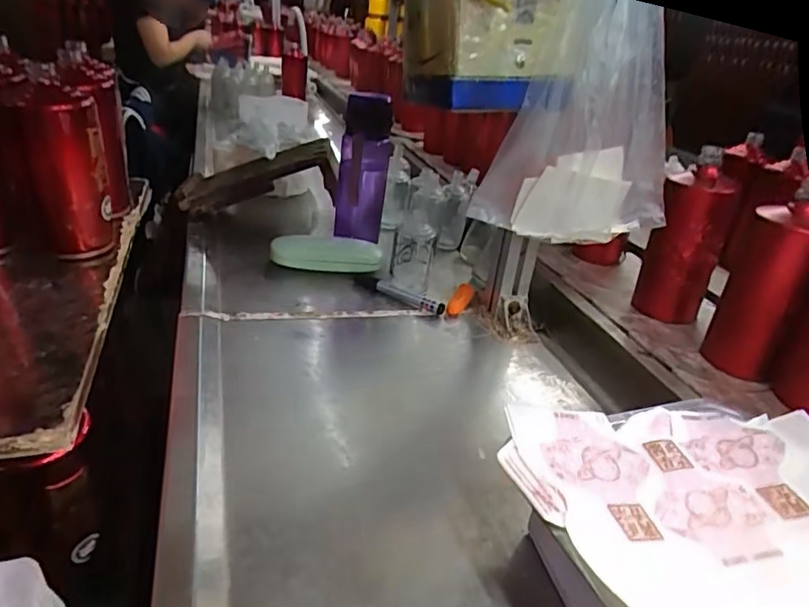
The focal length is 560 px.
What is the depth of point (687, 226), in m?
0.664
